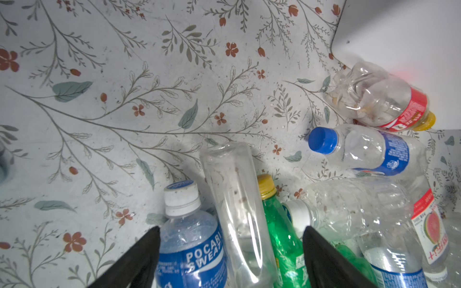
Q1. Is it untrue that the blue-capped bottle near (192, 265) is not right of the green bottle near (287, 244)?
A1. no

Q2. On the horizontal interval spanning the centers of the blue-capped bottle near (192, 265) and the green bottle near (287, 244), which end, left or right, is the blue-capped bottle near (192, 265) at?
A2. left

